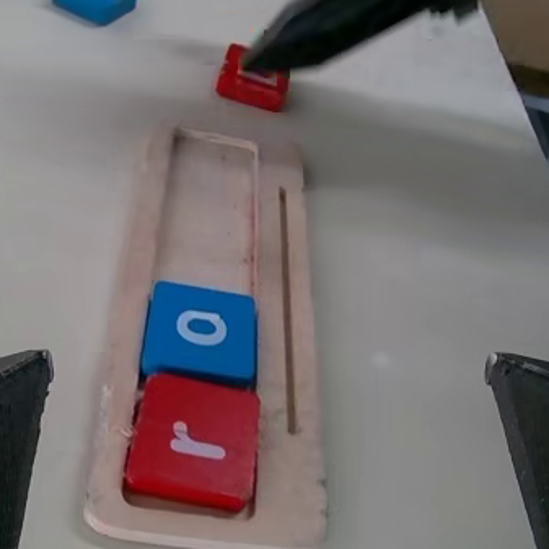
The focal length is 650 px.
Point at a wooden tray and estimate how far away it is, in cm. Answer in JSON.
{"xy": [220, 204], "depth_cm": 22.6}
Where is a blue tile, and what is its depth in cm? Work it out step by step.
Location: (199, 326)
Edges: (146, 327), (256, 339)
Apparent size = sqrt((256 - 146)^2 + (339 - 327)^2) = 111 px
Actual size ≈ 3.1 cm
Depth = focal length * actual size / apparent size = 650 * 3.1 / 111 = 18.2 cm
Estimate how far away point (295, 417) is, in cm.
17.3
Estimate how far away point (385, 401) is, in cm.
18.9
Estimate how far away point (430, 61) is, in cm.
34.6
